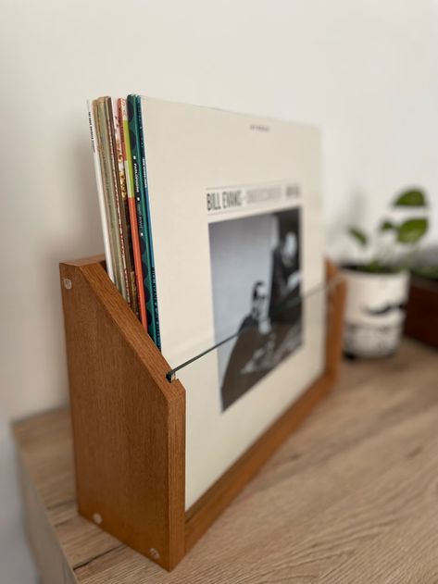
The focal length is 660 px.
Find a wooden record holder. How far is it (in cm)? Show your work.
Pixel: (149, 420)
Edges: (91, 259), (193, 542)
Span in pixels = sqrt((193 - 91)**2 + (542 - 259)**2) = 301 px
Real span ~ 24.0 cm
Distance from the camera = focal length * real span / span in pixels = 660 * 24.0 / 301 = 52.6 cm
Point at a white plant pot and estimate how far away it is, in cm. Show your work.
Pixel: (374, 312)
Edges: (368, 356), (380, 274)
Span in pixels = sqrt((380 - 368)**2 + (356 - 274)**2) = 83 px
Real span ~ 10.6 cm
Distance from the camera = focal length * real span / span in pixels = 660 * 10.6 / 83 = 84.3 cm
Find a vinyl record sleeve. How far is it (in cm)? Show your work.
Pixel: (235, 269)
Edges: (230, 114), (241, 453)
Span in pixels = sqrt((241 - 230)**2 + (453 - 114)**2) = 339 px
Real span ~ 30.8 cm
Distance from the camera = focal length * real span / span in pixels = 660 * 30.8 / 339 = 60.0 cm
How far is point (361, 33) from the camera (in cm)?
83.8
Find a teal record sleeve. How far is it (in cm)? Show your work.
Pixel: (142, 217)
Edges: (131, 95), (158, 347)
Span in pixels = sqrt((158 - 131)**2 + (347 - 95)**2) = 253 px
Real span ~ 19.2 cm
Distance from the camera = focal length * real span / span in pixels = 660 * 19.2 / 253 = 50.1 cm
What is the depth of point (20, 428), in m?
0.68
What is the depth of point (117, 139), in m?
0.49
